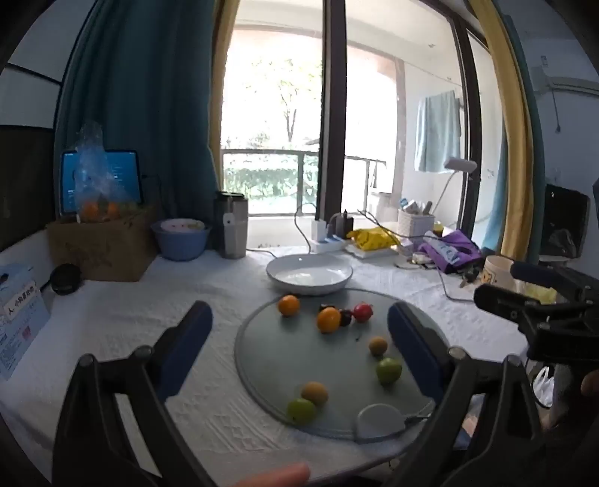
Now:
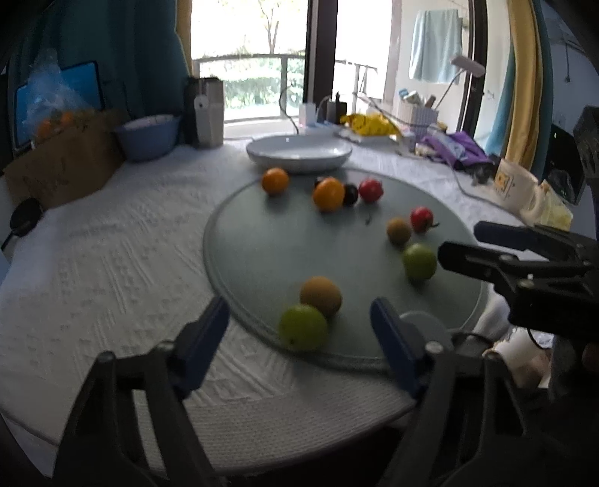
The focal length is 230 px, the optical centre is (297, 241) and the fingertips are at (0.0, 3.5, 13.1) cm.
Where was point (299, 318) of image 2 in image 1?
[299, 405]
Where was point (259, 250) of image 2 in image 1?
[276, 359]
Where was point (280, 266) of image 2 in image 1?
[289, 372]
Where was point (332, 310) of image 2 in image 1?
[321, 403]
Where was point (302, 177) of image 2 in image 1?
[311, 299]
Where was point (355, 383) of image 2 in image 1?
[333, 445]
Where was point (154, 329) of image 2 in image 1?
[199, 404]
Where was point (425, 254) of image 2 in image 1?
[392, 366]
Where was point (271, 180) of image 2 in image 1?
[285, 305]
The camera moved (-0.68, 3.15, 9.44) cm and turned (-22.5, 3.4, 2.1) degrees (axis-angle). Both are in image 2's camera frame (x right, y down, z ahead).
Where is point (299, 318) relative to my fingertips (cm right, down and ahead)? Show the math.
In image 1: (299, 405)
Lens distortion: too large to triangulate
Depth ≈ 12.4 cm
Right of the camera = (x - centre x) * depth / focal length = (299 - 297) * 12.4 / 230 = 0.1 cm
Down from the camera = (y - centre y) * depth / focal length = (318 - 241) * 12.4 / 230 = 4.2 cm
Offset = (right, down, depth) - fingertips = (0.1, 4.2, 12.4) - (0.0, 3.5, 13.1) = (0.1, 0.7, -0.7) cm
Would the fingertips close on that exact spot? yes
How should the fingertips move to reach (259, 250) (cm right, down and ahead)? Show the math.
In image 1: (276, 359)
Lens distortion: too large to triangulate
Depth ≈ 20.3 cm
Right of the camera = (x - centre x) * depth / focal length = (259 - 297) * 20.3 / 230 = -3.4 cm
Down from the camera = (y - centre y) * depth / focal length = (250 - 241) * 20.3 / 230 = 0.8 cm
Offset = (right, down, depth) - fingertips = (-3.4, 0.8, 20.3) - (0.0, 3.5, 13.1) = (-3.4, -2.7, 7.2) cm
Would the fingertips close on that exact spot? no
